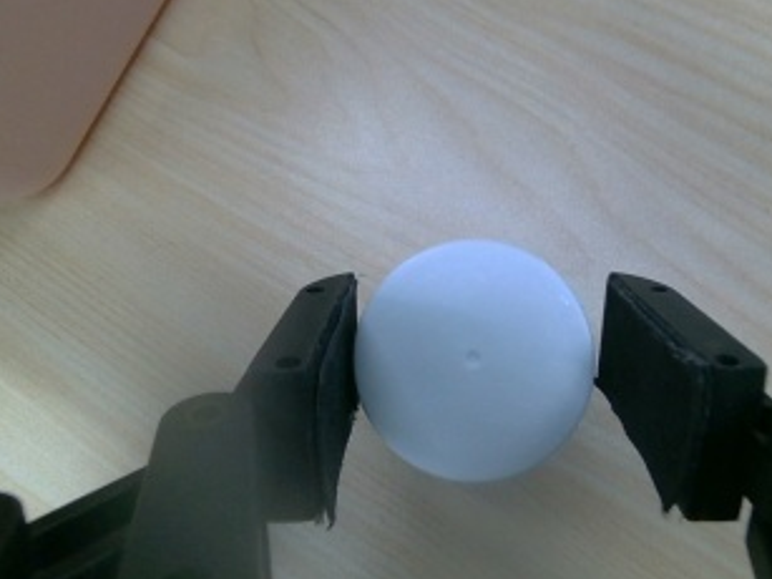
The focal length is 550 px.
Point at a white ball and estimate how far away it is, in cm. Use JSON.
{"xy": [474, 356], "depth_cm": 8.5}
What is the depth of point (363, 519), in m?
0.144
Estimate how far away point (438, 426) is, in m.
0.085
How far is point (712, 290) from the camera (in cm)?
14.5
